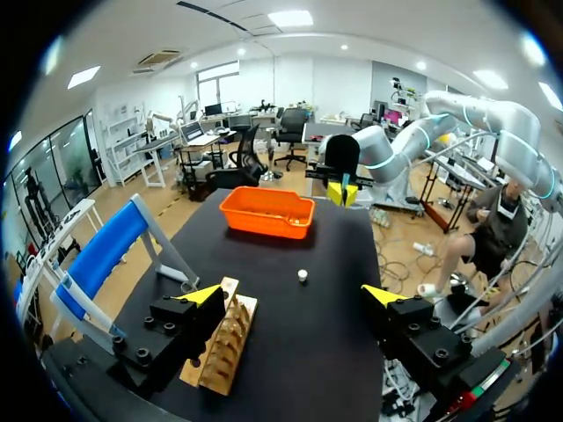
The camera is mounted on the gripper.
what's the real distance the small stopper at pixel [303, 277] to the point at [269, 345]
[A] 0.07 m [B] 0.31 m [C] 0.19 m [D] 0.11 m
C
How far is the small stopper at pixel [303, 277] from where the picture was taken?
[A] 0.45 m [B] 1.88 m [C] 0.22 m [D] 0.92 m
A
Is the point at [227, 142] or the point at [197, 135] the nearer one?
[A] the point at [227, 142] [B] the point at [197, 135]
B
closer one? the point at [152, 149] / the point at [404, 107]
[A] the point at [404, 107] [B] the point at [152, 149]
A
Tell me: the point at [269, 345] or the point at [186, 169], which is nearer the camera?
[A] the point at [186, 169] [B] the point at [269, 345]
B
